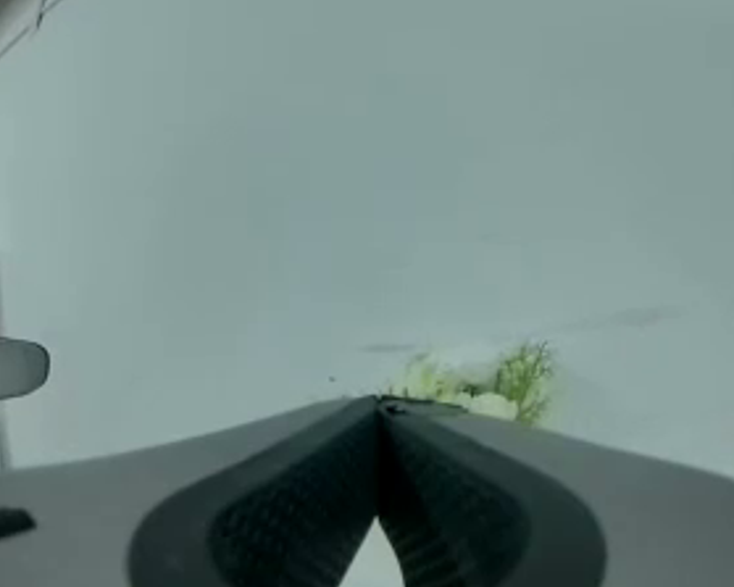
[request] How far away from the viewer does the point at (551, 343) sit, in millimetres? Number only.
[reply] 407
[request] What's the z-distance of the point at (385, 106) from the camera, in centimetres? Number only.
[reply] 47.1
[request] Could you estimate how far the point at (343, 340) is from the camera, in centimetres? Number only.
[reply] 49.5
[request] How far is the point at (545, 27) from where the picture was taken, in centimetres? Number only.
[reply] 38.7
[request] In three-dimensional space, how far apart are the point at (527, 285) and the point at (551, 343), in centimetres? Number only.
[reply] 6.7
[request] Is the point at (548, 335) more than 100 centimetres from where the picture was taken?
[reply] No.
